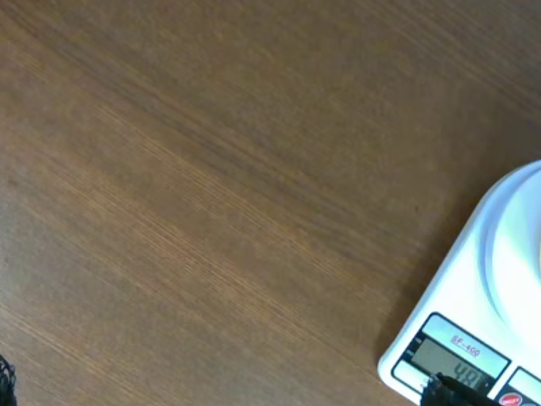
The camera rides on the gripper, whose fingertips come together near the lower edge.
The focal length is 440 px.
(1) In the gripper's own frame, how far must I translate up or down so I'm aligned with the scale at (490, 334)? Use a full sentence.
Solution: For the arm to point straight at the scale at (490, 334), its up/down shift in the tool frame is 4.8 inches down.
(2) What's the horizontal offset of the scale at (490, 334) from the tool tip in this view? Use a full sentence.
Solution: I need to move sideways to line up with the scale at (490, 334), and the move is 7.4 inches right.
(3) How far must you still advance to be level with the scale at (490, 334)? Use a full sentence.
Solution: Along the tool axis, the scale at (490, 334) sits beyond the tool tip by 7.0 inches.
